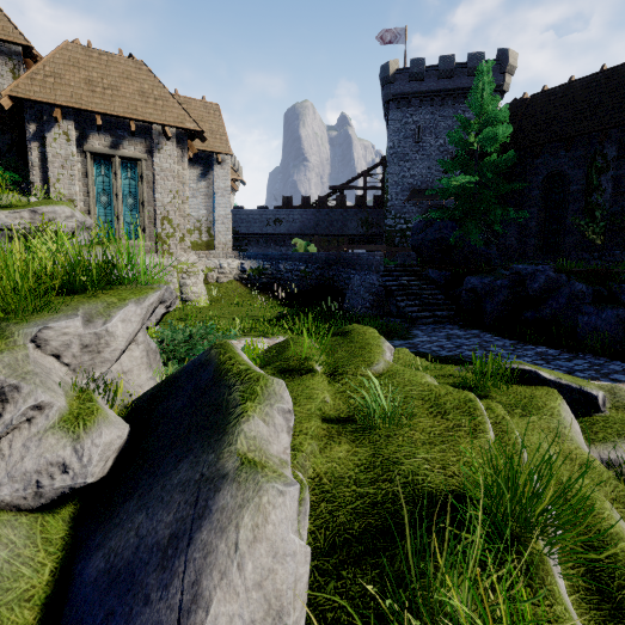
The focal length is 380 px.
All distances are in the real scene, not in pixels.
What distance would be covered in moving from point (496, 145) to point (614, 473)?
1749 cm

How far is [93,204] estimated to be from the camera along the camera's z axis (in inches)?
620

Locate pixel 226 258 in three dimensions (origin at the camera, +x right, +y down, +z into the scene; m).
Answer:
(-4.57, -2.85, 20.26)

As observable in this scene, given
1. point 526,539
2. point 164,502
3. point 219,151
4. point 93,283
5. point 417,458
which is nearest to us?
point 164,502

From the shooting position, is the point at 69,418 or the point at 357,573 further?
the point at 69,418

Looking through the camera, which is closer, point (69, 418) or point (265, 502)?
point (265, 502)

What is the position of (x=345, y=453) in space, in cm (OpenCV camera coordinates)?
(34, 142, 385)

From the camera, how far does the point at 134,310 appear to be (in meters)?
4.29

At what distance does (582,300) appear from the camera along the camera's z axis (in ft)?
36.4

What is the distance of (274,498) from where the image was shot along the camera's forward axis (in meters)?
2.18

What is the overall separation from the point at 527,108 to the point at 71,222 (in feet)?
72.4

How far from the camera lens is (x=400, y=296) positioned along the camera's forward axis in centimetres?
1495

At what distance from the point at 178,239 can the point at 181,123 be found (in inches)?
197

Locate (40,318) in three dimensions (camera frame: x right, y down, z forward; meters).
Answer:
(-2.61, 0.06, 3.65)

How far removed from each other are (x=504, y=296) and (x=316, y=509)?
1219 cm

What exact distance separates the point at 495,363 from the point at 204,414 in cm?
444

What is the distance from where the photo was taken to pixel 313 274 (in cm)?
1889

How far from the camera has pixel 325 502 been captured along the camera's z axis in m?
3.35

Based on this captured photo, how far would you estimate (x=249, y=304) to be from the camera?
1857 centimetres

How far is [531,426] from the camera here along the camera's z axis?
4876mm

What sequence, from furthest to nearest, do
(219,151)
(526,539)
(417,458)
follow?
(219,151) → (417,458) → (526,539)

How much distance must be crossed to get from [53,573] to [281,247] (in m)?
41.1

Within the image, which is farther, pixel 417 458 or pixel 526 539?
pixel 417 458
